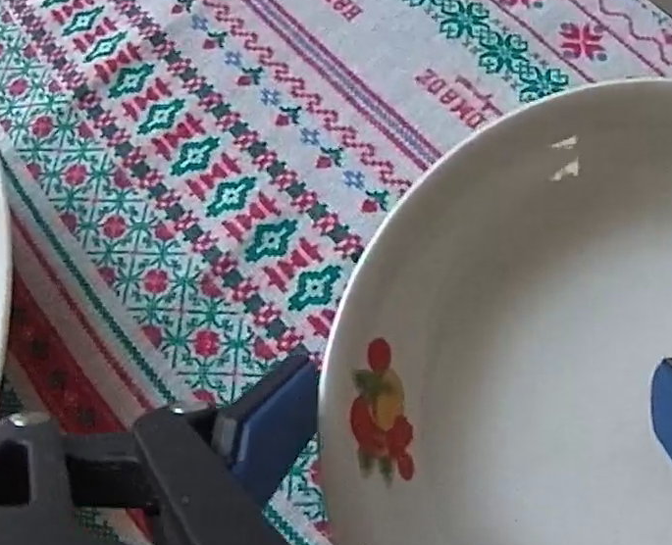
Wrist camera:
Input: What's the camera's distance to the point at 173,497? In centimeters, please. A rough figure will do. Spell it out.
Output: Eight centimetres
Input: Distance from the point at 173,497 to the point at 41,94? In centimeters, please. A rough figure will do. Spell it out.
Output: Eighteen centimetres
Input: Find out if the point at 26,178 is farther than 9 centimetres from the camera
Reply YES or NO.
Output: YES
Input: Find the distance between the point at 41,94 and the camera. In centimeters, please. A rough figure will do. Spell it out.
Output: Twenty-two centimetres
Input: Going by depth from the camera, is the point at 496,307 the nearer one relative to the point at 426,68? Reply YES or NO.
Output: YES
